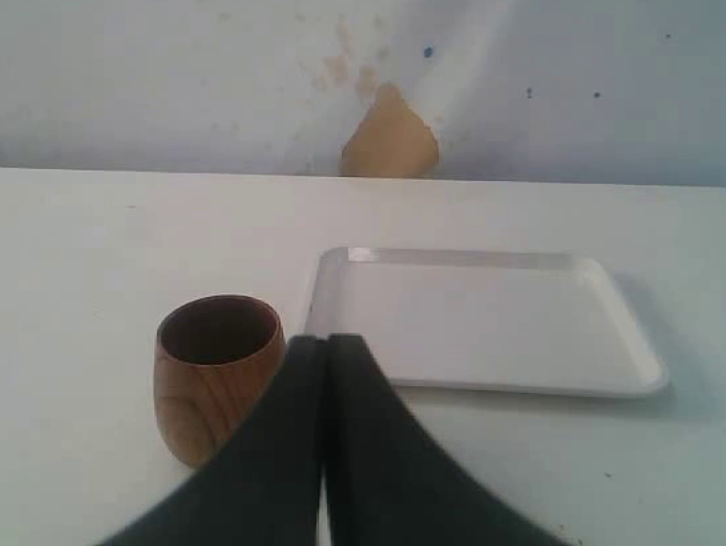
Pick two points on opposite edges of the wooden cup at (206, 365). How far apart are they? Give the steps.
True size: about 8.6 cm
Endpoints: (160, 431), (254, 299)
Size in the image = sqrt((254 - 160)^2 + (431 - 299)^2) = 162 px
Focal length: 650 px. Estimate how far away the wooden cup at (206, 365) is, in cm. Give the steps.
Depth = focal length * true size / size in the image = 650 * 8.6 / 162 = 34.5 cm
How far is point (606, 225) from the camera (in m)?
0.632
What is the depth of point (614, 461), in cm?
36.4
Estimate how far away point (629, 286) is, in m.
0.530
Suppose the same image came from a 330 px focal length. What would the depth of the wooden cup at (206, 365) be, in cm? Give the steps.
Depth = focal length * true size / size in the image = 330 * 8.6 / 162 = 17.5 cm
